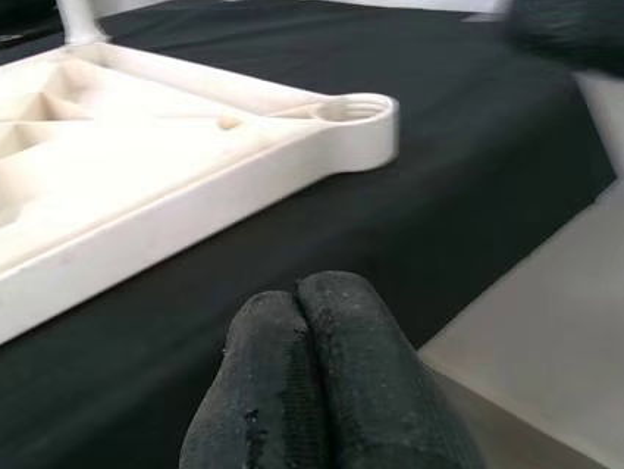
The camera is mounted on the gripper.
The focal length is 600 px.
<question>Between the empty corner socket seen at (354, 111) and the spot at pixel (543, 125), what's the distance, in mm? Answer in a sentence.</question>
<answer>That's roughly 142 mm.</answer>
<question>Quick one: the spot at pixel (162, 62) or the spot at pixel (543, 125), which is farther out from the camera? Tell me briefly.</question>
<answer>Farther: the spot at pixel (162, 62)</answer>
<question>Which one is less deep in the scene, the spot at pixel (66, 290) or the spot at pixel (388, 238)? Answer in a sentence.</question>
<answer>It looks like the spot at pixel (66, 290) is nearer.</answer>
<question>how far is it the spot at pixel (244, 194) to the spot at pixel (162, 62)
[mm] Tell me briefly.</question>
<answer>Close to 272 mm.</answer>
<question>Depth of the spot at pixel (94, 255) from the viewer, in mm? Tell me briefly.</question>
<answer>Close to 315 mm.</answer>
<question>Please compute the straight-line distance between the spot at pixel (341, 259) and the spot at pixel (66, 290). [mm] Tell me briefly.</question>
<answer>Best guess: 150 mm.</answer>
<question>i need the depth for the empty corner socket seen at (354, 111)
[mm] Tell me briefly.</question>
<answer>About 402 mm from the camera.</answer>
